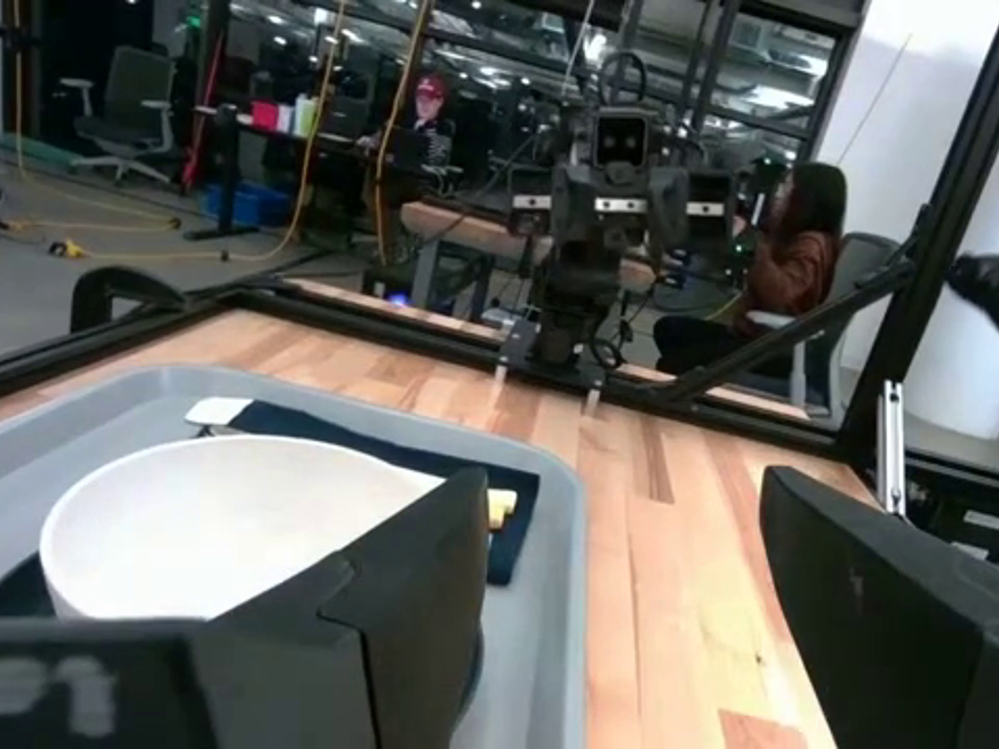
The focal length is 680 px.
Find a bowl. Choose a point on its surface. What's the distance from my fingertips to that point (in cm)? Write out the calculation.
Where the fingertips would meet: pixel (633, 499), depth ~ 11.0 cm
Bowl: pixel (236, 529), depth ~ 31.6 cm
Ahead = object depth - fingertip depth = 31.6 - 11.0 = 20.6 cm
Right of the fingertips ~ -16.8 cm
Down from the fingertips ~ 5.1 cm
Total distance = sqrt(ahead**2 + right**2 + down**2) = sqrt(20.6**2 + (-16.8)**2 + 5.1**2) = 27.1 cm
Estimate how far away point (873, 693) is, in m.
0.08
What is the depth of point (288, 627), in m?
0.06
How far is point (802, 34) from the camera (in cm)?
374.2
